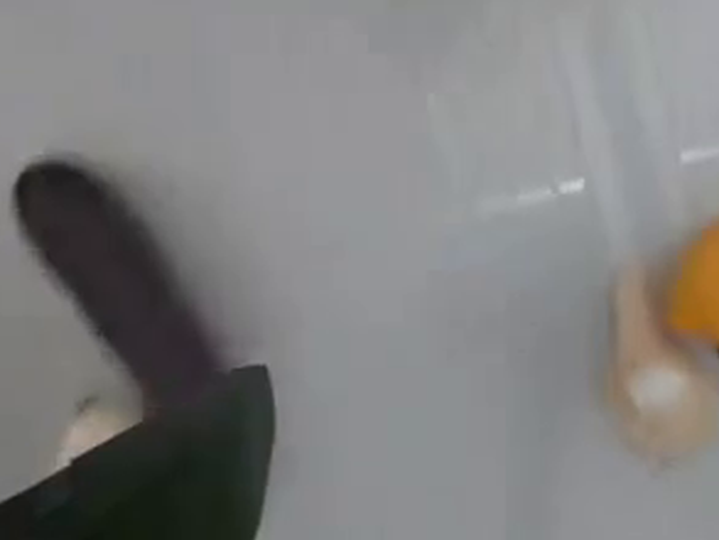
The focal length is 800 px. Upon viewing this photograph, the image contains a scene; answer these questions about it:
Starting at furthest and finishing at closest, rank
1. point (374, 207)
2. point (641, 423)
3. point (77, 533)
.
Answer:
point (374, 207), point (641, 423), point (77, 533)

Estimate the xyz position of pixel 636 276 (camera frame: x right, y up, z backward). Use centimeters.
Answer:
(11.3, -0.3, -31.5)

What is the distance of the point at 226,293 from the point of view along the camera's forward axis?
0.350m

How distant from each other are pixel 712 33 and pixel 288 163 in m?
0.183

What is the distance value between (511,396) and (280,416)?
99mm

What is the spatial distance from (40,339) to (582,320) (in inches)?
9.37

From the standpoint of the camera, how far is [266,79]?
0.346 meters

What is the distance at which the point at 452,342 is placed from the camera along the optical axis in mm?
330

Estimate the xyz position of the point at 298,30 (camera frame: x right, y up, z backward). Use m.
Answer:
(-0.026, 0.102, -0.344)

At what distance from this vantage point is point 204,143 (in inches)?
13.86

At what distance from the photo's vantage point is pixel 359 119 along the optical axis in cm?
33.8

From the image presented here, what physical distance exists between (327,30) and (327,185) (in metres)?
0.066

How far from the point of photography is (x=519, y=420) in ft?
1.064

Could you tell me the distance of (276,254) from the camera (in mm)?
345

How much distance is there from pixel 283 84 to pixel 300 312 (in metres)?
0.098

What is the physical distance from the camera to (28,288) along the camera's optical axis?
0.369 meters

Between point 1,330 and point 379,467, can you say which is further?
point 1,330

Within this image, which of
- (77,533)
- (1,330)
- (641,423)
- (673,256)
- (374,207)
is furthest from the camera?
(1,330)

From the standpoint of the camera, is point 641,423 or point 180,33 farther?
point 180,33

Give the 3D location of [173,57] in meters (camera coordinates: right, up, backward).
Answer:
(-0.081, 0.093, -0.355)

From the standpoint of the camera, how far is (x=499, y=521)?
1.069 ft

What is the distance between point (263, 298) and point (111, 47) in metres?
0.131
